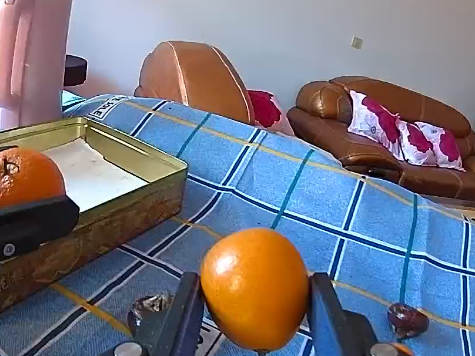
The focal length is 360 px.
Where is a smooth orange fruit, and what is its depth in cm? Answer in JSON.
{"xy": [256, 288], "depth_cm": 10.1}
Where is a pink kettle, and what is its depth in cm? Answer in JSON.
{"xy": [30, 12], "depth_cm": 35.8}
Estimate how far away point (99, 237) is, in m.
0.276
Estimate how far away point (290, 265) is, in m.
0.106
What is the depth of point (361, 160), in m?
2.063
